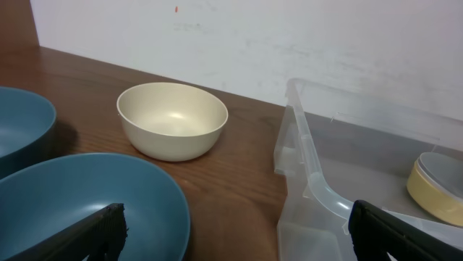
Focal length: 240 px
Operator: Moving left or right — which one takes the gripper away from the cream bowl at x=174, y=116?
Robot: right
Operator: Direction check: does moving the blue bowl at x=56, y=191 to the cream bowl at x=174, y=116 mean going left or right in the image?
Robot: right
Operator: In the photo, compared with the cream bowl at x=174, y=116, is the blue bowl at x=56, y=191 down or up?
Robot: down
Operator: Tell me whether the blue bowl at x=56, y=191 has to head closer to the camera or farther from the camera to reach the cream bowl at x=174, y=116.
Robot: farther
